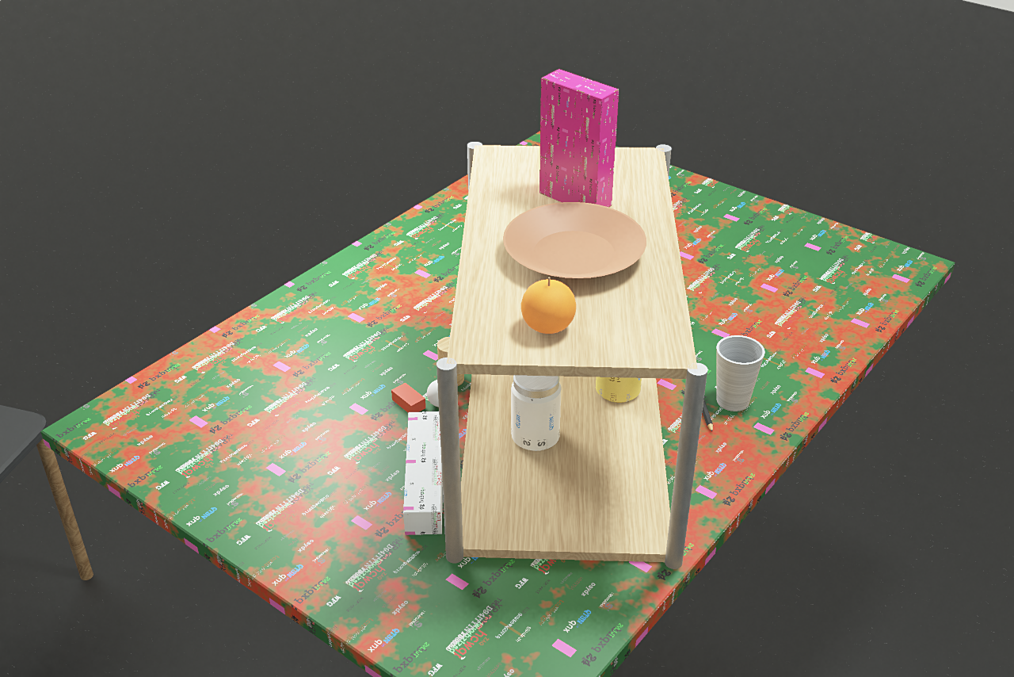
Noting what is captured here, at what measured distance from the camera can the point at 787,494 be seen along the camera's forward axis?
280.7 centimetres

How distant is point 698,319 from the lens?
1831 millimetres

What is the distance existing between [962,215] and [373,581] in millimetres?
3078

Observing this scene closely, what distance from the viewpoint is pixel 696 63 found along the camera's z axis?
15.994 feet

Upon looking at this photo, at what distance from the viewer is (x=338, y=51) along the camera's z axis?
4985mm

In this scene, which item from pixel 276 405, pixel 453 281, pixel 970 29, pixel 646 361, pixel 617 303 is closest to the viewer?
pixel 646 361

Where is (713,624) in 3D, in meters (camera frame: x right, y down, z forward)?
(0.448, 0.619, 2.490)

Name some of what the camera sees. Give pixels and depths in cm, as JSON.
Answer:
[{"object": "cup", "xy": [737, 371], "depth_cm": 159.6}, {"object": "plate", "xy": [574, 239], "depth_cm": 144.0}]

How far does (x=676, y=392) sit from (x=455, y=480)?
1.552 feet

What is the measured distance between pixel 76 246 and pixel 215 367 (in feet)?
7.311

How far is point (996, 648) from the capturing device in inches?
95.96

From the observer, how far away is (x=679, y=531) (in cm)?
137.2

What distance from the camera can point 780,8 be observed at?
5.374m

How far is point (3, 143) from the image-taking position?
4.297m

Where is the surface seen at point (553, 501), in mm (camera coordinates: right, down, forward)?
(60, 211, 1486)

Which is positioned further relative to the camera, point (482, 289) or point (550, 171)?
point (550, 171)

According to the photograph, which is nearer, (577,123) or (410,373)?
(577,123)

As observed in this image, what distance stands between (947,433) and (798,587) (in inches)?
28.13
